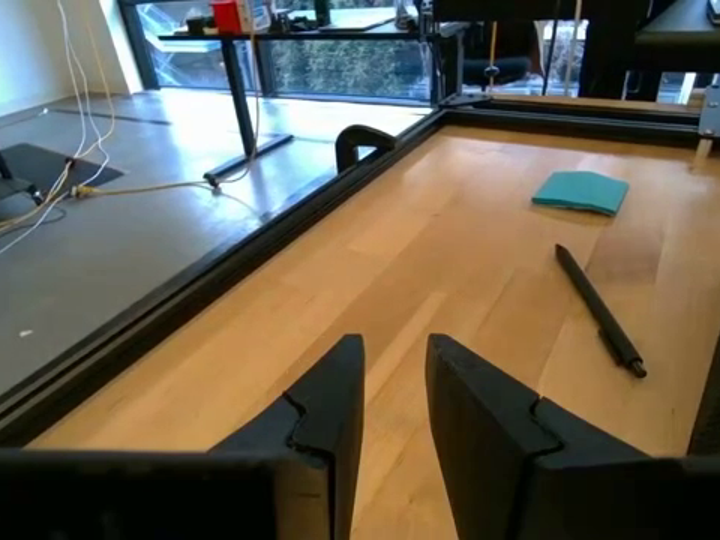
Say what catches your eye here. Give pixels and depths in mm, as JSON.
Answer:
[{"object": "black pen", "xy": [599, 309], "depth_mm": 329}]

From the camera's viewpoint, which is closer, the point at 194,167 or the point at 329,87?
the point at 194,167

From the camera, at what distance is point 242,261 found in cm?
41.0

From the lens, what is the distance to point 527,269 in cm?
38.6

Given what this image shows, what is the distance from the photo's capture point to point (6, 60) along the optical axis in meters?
3.828

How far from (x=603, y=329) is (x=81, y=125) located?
4.613 meters

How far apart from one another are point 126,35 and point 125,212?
8.615 ft

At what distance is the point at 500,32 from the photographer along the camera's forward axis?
2.405 metres

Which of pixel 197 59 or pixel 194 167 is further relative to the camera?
pixel 197 59

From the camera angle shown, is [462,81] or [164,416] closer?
[164,416]

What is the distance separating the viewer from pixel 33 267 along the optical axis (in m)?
2.166

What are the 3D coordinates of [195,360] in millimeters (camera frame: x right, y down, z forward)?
(-111, 61, 324)

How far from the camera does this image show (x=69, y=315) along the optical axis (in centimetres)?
182.5

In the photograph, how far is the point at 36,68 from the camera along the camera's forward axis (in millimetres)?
4047

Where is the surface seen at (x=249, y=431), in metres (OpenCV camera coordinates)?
(-0.014, 0.021, 0.063)

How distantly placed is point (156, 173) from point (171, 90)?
1.989 m

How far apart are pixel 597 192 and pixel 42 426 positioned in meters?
0.486

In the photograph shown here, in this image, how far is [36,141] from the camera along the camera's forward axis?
12.199 feet
